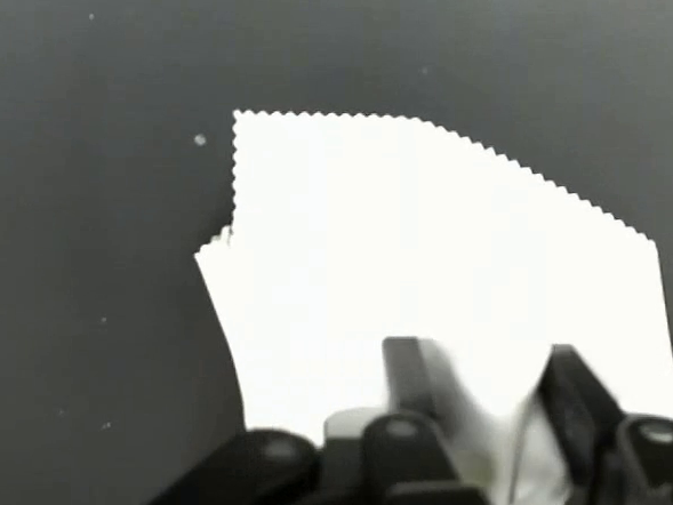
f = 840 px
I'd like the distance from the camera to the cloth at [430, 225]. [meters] 0.19 meters
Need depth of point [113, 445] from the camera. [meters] 0.22 meters
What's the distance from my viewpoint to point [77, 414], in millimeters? 216 millimeters
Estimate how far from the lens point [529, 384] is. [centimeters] 15 centimeters
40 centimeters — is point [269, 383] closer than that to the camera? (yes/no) yes
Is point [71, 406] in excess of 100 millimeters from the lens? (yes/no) yes
